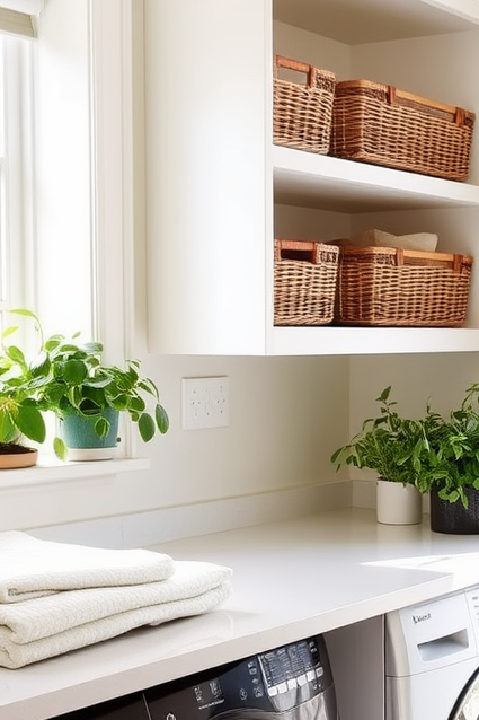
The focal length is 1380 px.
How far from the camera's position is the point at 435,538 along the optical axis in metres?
2.70

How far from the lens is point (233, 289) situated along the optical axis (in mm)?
2404

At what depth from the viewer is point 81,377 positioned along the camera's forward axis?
232cm

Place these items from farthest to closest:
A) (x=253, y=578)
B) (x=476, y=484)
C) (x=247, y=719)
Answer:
(x=476, y=484)
(x=253, y=578)
(x=247, y=719)

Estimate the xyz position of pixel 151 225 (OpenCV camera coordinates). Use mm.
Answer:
(-157, -241, 2523)

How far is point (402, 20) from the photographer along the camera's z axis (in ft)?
9.60

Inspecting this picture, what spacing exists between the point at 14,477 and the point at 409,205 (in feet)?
3.90

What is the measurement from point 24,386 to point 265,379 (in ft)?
2.47

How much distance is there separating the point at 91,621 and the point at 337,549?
92cm

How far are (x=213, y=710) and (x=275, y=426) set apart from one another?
1250mm

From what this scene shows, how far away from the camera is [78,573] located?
1750 millimetres

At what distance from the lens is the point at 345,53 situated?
125 inches

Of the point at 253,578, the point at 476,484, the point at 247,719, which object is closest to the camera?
the point at 247,719

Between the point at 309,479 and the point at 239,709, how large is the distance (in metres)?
1.30

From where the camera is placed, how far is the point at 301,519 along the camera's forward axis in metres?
2.96

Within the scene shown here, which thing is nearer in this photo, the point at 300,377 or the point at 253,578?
the point at 253,578

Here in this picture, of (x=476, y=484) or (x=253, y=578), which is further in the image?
(x=476, y=484)

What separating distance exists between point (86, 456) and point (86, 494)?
8 cm

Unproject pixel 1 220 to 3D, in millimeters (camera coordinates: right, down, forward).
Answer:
(-417, -243, 2480)

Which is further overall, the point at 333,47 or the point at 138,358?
the point at 333,47

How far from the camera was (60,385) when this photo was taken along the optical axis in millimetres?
2308

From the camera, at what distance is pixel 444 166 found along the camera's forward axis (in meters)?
2.88

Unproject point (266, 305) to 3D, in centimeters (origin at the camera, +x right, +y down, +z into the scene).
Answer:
(5, -9, 235)
